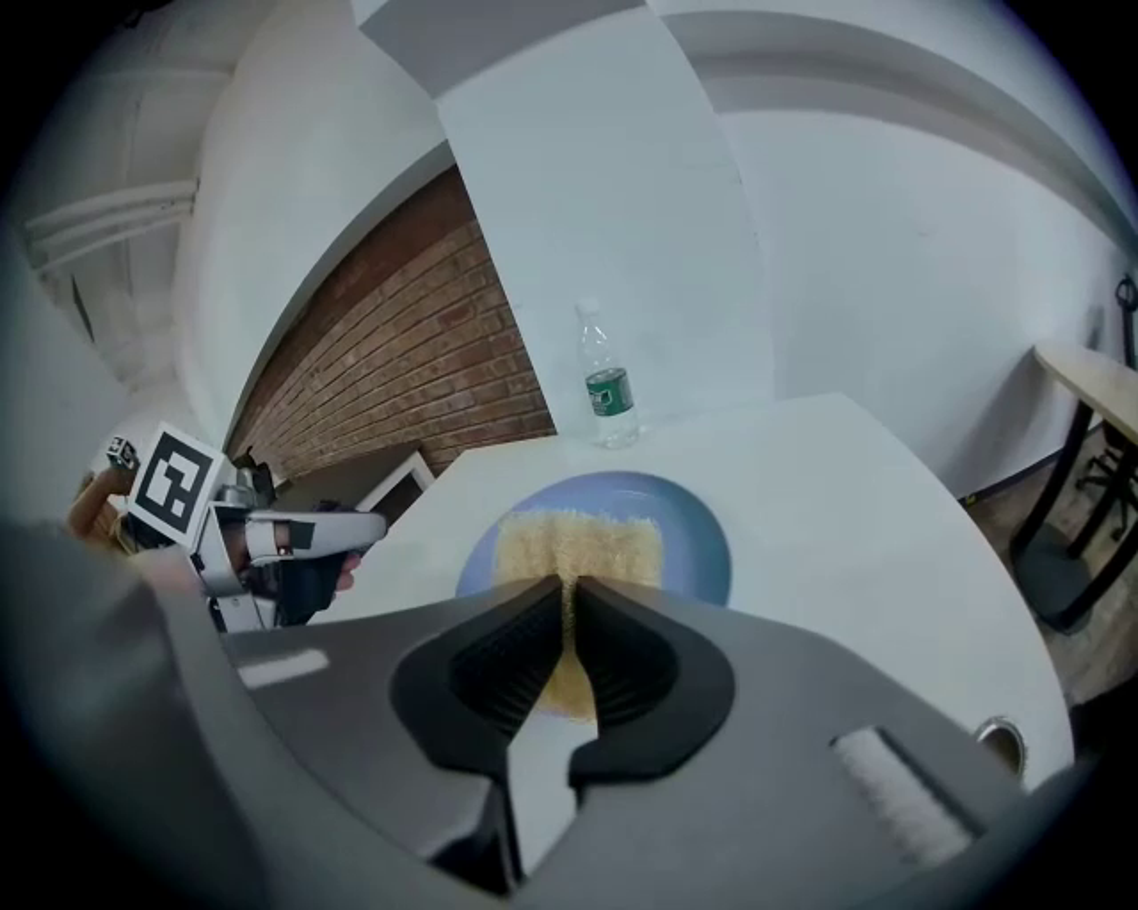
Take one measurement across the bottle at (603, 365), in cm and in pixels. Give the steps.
Real span ~ 22.3 cm
Edges: (590, 299), (620, 447)
Apparent span = sqrt((620 - 590)**2 + (447 - 299)**2) = 151 px
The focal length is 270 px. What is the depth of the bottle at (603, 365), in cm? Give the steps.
Distance = focal length * real span / apparent span = 270 * 22.3 / 151 = 39.9 cm
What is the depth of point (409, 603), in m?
0.27
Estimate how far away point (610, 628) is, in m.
0.08
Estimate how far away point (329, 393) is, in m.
0.94
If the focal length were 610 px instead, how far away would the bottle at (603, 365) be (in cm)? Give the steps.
Distance = focal length * real span / apparent span = 610 * 22.3 / 151 = 90.1 cm
